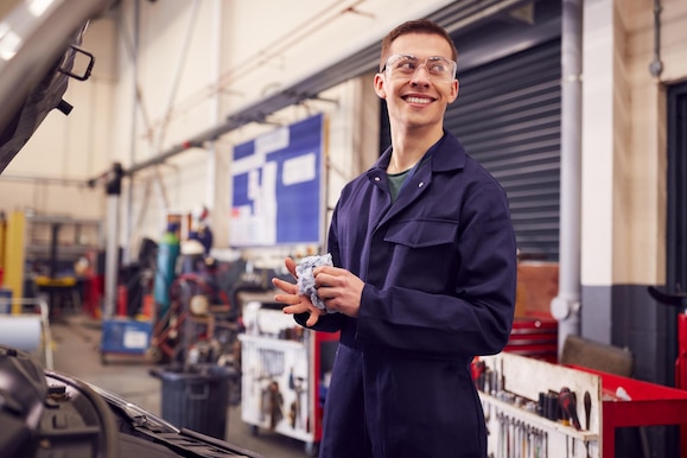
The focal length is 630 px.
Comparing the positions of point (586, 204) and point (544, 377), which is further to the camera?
point (586, 204)

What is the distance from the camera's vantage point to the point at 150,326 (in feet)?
24.8

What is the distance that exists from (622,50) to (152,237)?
33.6 ft

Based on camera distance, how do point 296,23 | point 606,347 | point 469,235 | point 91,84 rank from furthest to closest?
point 91,84
point 296,23
point 606,347
point 469,235

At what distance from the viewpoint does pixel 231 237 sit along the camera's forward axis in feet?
27.5

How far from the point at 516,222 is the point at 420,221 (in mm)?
3417

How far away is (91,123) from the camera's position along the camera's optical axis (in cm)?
1563

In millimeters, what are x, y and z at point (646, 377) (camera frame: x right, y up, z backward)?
(1587, -781, -3353)

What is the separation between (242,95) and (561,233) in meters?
5.85

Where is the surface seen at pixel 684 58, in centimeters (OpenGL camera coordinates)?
(173, 87, -325)

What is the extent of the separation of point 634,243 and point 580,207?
0.35 meters

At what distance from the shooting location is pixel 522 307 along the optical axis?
3.86 m

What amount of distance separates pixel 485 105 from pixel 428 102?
12.2 ft

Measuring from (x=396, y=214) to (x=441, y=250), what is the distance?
13 cm

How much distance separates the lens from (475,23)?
422 cm

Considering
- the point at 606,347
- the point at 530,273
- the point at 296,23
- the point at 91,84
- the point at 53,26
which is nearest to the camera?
the point at 53,26

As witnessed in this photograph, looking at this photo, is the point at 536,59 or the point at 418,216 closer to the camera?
the point at 418,216

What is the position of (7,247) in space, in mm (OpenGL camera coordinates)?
(-3967, -217, -7426)

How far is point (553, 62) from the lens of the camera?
14.3 ft

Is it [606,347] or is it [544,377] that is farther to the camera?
[606,347]

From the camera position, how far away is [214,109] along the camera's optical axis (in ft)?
29.5

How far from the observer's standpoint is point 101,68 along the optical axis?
15706mm

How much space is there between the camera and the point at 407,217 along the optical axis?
1372mm
